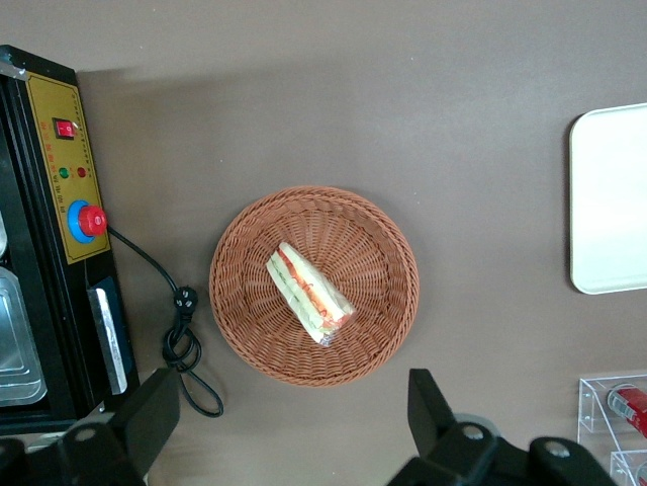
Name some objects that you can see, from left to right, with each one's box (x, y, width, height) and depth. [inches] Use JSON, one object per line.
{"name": "clear plastic container", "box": [0, 267, 47, 140], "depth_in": 20.7}
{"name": "black oven", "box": [0, 46, 138, 389], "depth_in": 19.1}
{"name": "brown wicker basket", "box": [210, 186, 210, 201], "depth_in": 22.6}
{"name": "wrapped sandwich", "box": [267, 242, 89, 104], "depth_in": 19.3}
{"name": "white tray", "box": [570, 103, 77, 191], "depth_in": 21.5}
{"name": "clear acrylic rack", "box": [577, 374, 70, 112], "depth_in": 25.4}

